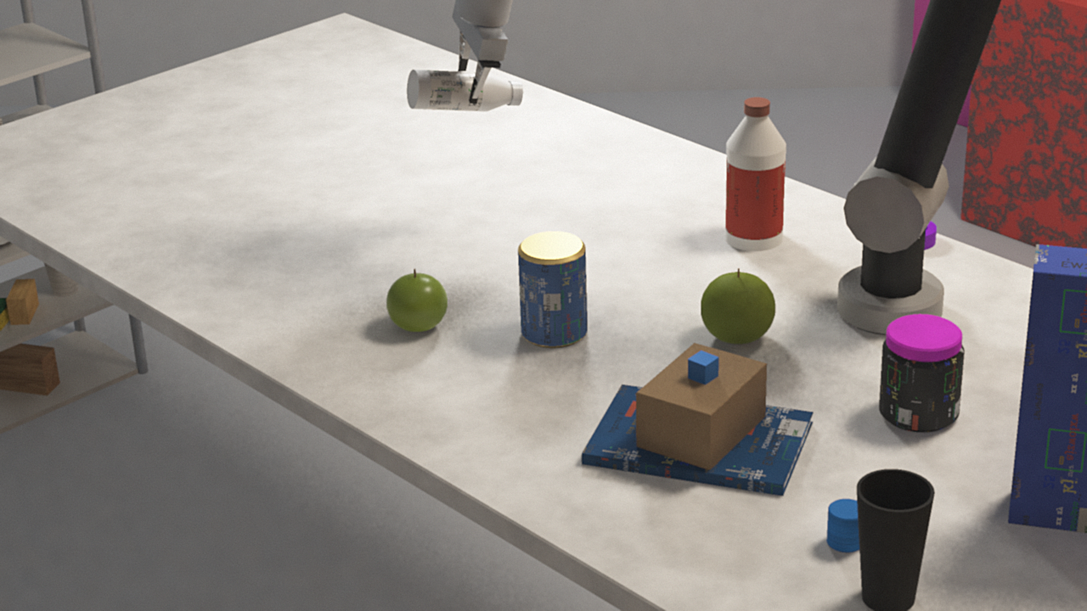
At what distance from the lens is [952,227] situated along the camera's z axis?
404.2 centimetres

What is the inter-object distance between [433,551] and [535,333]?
1040 millimetres

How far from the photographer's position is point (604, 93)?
15.547 feet

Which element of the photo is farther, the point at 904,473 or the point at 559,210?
the point at 559,210

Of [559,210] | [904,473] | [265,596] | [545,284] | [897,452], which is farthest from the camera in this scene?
[265,596]

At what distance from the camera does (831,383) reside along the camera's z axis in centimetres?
205.6

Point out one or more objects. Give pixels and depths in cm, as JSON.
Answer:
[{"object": "cylinder", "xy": [842, 525], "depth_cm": 177.6}, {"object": "cup", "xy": [892, 535], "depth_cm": 166.1}]

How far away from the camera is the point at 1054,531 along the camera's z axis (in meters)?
1.810

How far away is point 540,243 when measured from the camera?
2.119m

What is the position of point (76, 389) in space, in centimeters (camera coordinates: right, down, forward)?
(-85.0, 15.2, 355.5)

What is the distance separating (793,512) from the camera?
1.850 meters

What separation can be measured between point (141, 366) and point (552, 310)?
167.7 centimetres

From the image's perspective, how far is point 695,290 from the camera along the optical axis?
2247mm

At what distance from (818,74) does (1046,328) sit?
3058 mm

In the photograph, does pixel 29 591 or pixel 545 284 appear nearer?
pixel 545 284

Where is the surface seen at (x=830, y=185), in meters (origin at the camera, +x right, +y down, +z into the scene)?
(0.624, -0.261, 4.241)

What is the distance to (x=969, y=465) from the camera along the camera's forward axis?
191.1cm

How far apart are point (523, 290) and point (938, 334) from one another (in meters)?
0.454
